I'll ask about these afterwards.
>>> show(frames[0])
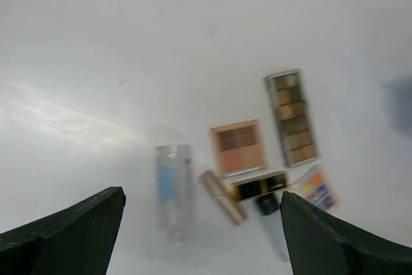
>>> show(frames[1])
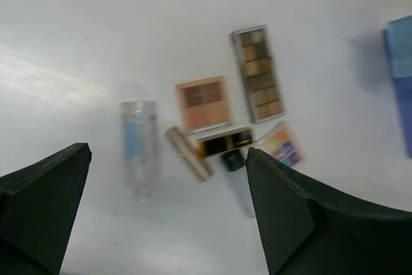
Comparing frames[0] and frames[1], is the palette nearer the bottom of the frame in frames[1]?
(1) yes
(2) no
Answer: 2
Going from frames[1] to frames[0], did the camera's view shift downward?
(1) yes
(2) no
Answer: 2
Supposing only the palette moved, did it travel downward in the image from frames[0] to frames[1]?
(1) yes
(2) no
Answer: 2
